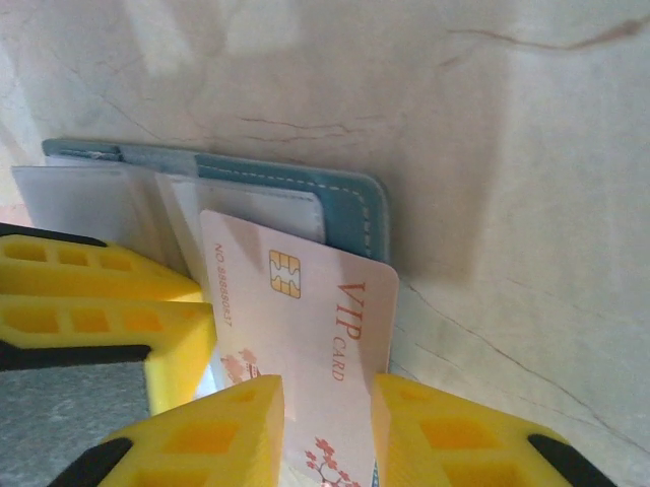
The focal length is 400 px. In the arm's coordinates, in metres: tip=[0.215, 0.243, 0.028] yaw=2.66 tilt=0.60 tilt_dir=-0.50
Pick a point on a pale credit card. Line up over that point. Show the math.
Pale credit card: at (306, 308)
Going straight down, the gripper lands at: (343, 375)
Offset right in the image ≈ -0.011 m
Offset up in the image ≈ 0.015 m
Image right, in the arm's axes = (cos(yaw), sin(yaw)) = (cos(2.66), sin(2.66)) = (-0.886, 0.463)
Image up, in the arm's axes = (-sin(yaw), cos(yaw)) = (-0.463, -0.886)
Move = offset right * image right + offset up * image up = -0.011 * (-0.886, 0.463) + 0.015 * (-0.463, -0.886) = (0.003, -0.018) m
Target = tip + move = (0.215, 0.243) + (0.003, -0.018) = (0.218, 0.225) m
Length of the move = sqrt(0.003^2 + (-0.018)^2) = 0.018 m
Already lined up (within 0.02 m)? 0.018 < 0.02, so yes
